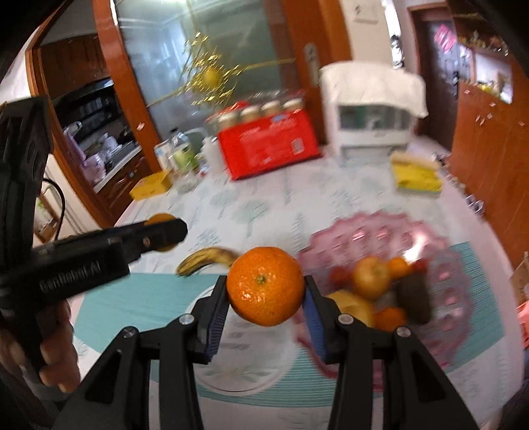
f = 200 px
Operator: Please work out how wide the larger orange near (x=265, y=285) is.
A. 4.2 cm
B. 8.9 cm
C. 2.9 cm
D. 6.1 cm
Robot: A. 4.2 cm
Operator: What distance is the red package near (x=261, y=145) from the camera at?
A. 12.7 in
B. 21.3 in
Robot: B. 21.3 in
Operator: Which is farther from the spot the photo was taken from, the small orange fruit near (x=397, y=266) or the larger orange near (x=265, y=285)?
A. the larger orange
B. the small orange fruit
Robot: B. the small orange fruit
